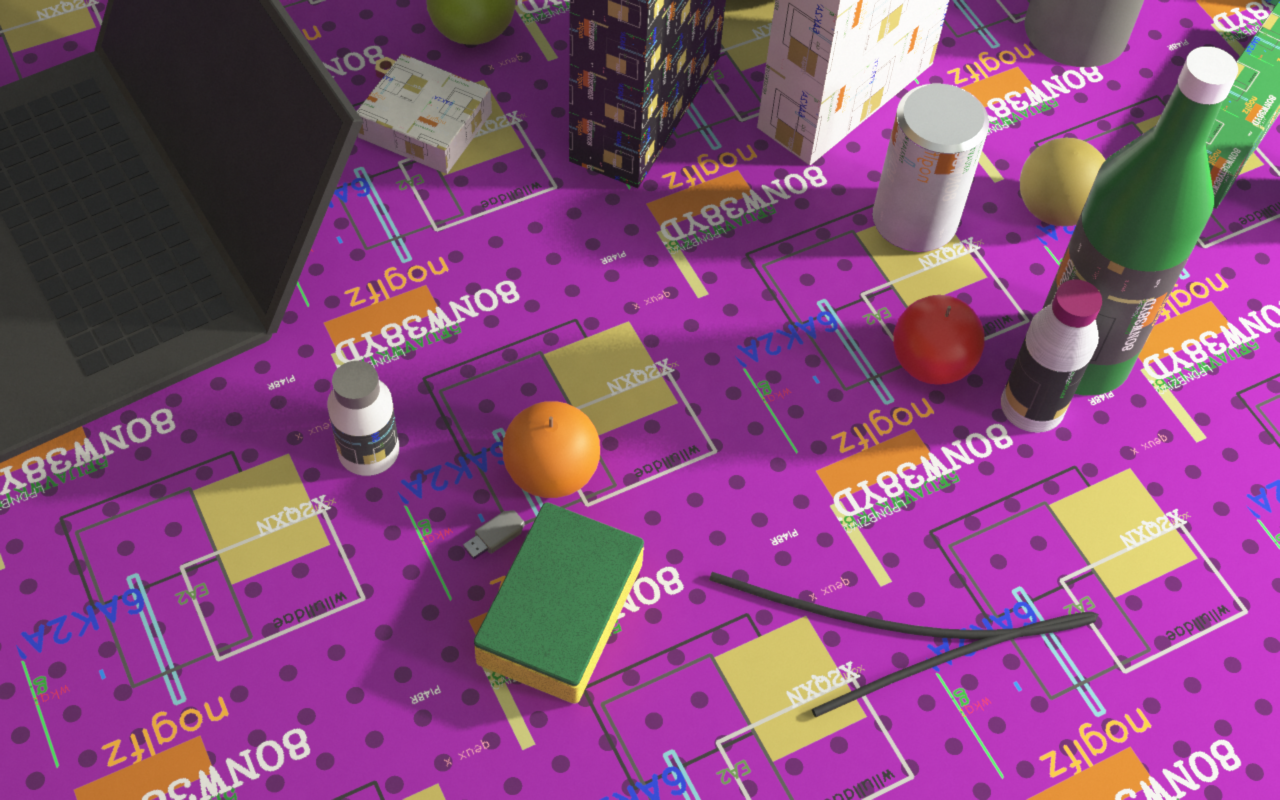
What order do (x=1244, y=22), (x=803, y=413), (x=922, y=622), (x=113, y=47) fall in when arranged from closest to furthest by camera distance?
(x=922, y=622)
(x=803, y=413)
(x=113, y=47)
(x=1244, y=22)

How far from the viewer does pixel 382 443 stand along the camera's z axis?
1145 millimetres

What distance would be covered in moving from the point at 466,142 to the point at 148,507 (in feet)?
1.256

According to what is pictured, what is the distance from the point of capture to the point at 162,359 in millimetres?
1202

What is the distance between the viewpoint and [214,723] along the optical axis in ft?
3.511

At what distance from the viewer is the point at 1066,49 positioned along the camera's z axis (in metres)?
1.393

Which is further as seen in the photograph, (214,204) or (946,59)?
(946,59)

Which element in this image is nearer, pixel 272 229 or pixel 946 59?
pixel 272 229

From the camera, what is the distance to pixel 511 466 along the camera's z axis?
1.135 metres

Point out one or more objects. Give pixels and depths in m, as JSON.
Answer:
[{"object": "bottle", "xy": [1053, 358], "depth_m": 1.135}]

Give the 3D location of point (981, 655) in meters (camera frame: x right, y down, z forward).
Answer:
(0.225, 0.168, 1.115)

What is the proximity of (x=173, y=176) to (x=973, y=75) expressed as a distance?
2.123 feet

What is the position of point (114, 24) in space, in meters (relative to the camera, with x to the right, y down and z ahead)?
(-0.412, -0.294, 1.327)

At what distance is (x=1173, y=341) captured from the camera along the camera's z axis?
125.8 centimetres

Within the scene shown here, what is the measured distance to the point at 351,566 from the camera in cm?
113.3

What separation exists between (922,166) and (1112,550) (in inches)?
11.84

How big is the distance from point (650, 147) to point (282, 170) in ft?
0.951

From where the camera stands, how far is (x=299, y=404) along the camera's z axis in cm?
120.0
